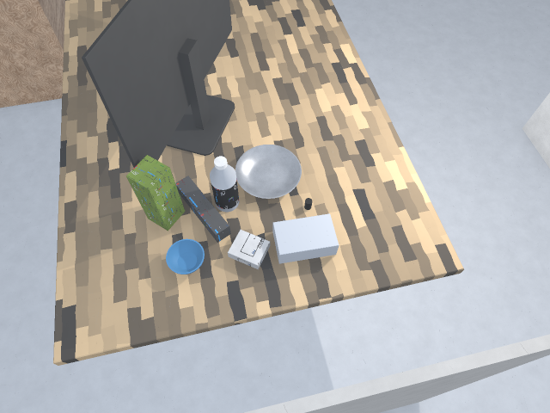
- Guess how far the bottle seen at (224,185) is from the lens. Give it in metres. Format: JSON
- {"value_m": 1.001}
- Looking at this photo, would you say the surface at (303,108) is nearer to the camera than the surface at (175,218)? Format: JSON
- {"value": false}
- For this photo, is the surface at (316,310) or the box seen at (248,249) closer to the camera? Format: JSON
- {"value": "box seen at (248,249)"}
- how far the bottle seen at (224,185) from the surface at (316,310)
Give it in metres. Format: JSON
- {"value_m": 0.884}
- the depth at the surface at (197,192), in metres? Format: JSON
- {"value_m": 1.086}
